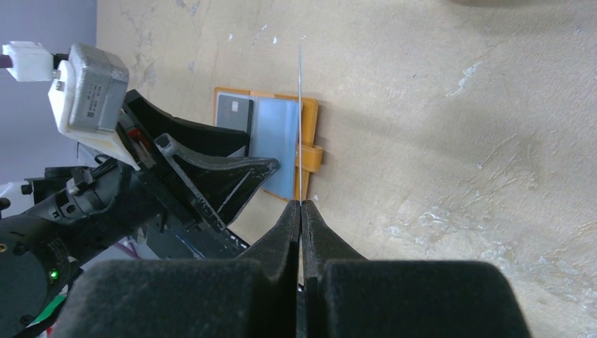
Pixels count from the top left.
1. What's the range from the camera to pixel x=178, y=50 (centimetres)? Round it. Say it as you would aloud.
forty-two centimetres
2. Compared to pixel x=463, y=130, how much farther from the lens is pixel x=132, y=251 (centimetres)? Round it. Say it as you would aloud.
thirty-five centimetres
3. Camera distance of pixel x=237, y=315 (centimetres)? Round it. Say it as you would aloud.
three centimetres
